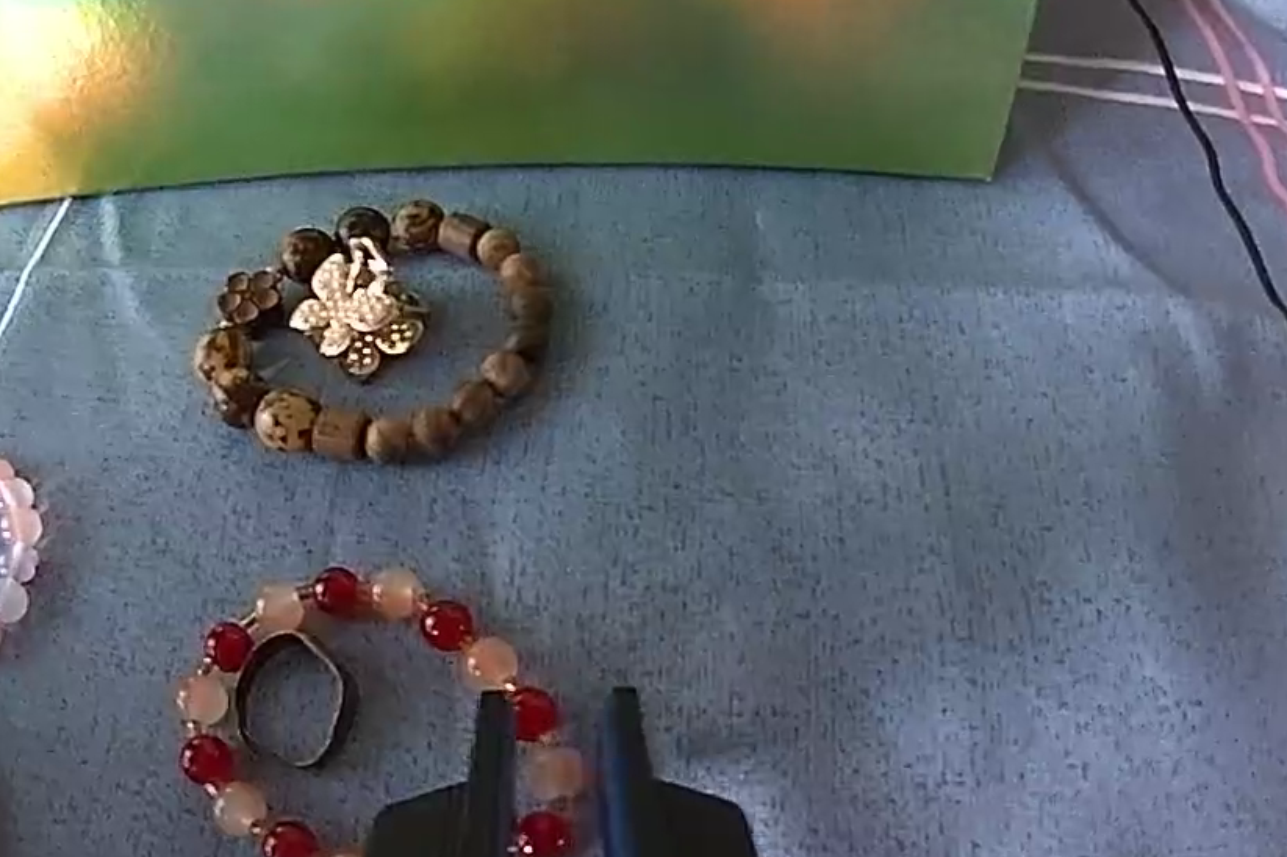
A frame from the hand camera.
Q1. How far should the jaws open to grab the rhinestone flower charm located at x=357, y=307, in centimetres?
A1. 2.3cm.

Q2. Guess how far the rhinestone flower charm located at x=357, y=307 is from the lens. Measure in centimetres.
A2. 16.6cm.

